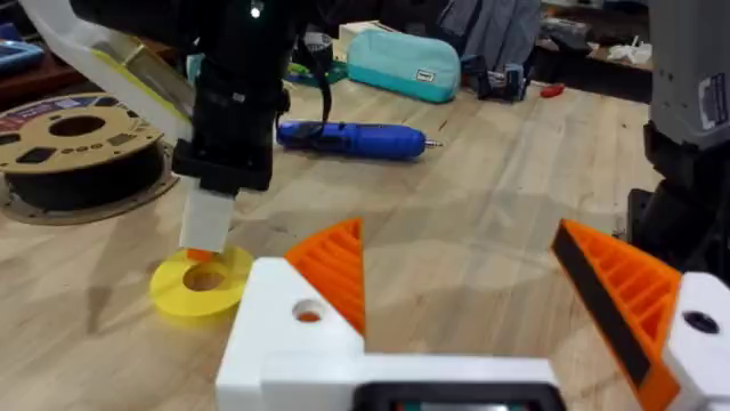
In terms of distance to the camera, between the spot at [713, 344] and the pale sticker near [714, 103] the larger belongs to the pale sticker near [714, 103].
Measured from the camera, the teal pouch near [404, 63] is 76.1 cm away.
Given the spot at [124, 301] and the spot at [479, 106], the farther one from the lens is the spot at [479, 106].
